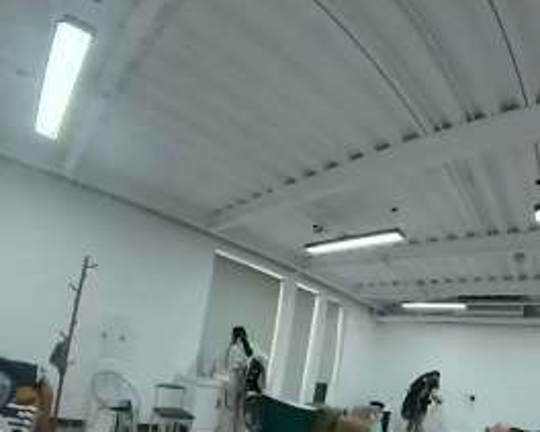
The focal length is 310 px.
depth reading for the surface at <438, 213>:
332 cm
sensor-to-surface at <391, 330> distance:
623 cm
the surface at <406, 136> z-depth:
243 cm
range delta the surface at <264, 299> minus the surface at <399, 181>:
180 cm
3D dist the surface at <264, 299> to the surface at <64, 357>:
330 cm
the surface at <381, 390> vs the surface at <64, 357> nearer:
the surface at <64, 357>
